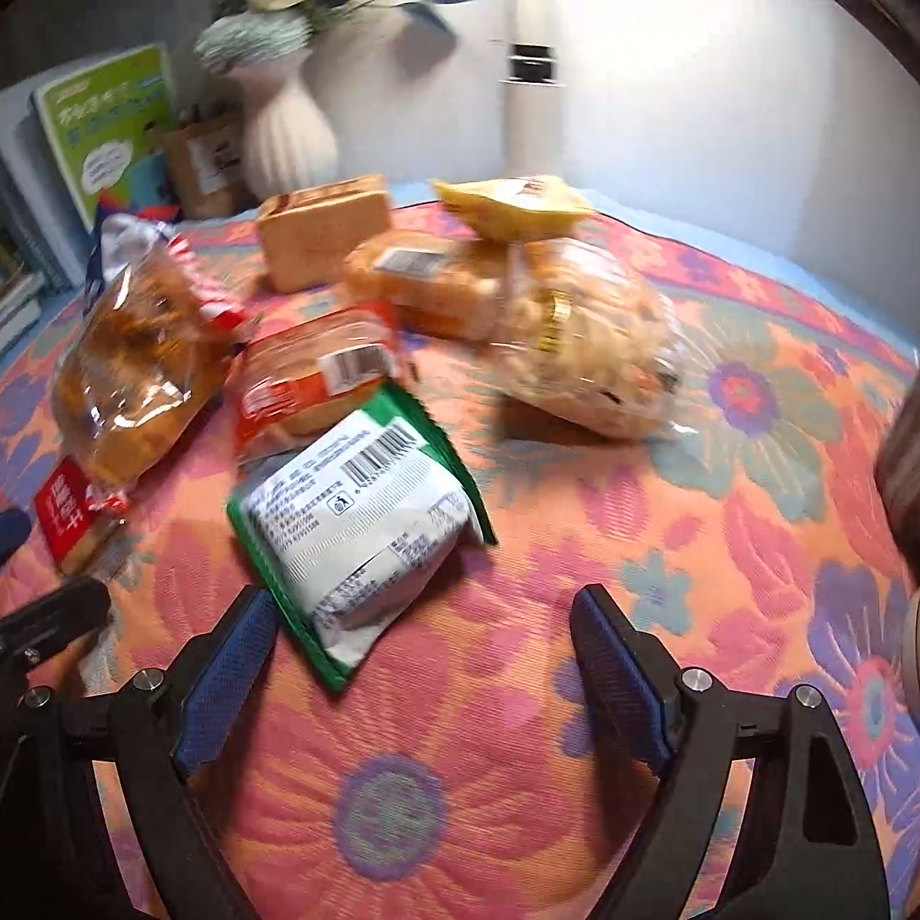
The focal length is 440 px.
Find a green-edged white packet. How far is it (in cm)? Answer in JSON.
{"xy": [345, 531], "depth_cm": 11.1}
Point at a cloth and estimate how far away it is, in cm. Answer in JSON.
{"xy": [443, 790], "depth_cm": 8.8}
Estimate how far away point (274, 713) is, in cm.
10.3
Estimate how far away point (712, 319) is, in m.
0.184
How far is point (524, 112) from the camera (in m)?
0.225
